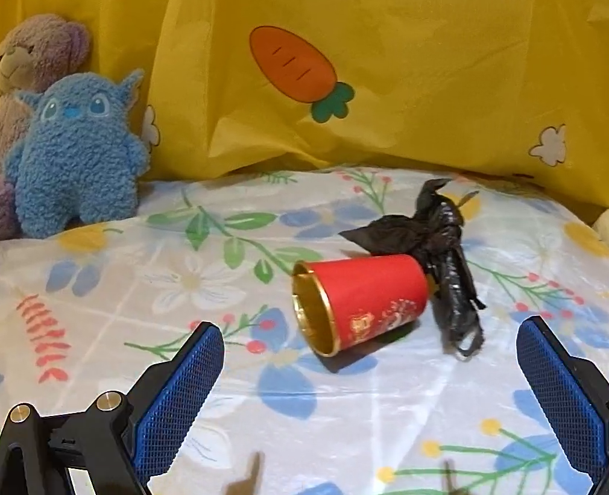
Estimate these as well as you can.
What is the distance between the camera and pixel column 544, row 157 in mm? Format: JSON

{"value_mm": 392}

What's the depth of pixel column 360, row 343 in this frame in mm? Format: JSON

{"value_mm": 238}

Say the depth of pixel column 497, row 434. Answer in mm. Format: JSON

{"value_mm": 186}

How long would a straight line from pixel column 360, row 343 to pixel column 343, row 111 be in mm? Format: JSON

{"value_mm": 343}

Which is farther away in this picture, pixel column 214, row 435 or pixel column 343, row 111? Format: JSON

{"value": "pixel column 343, row 111"}

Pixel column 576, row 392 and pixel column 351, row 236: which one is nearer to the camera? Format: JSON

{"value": "pixel column 576, row 392"}

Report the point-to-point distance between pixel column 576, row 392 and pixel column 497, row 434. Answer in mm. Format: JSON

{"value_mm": 161}

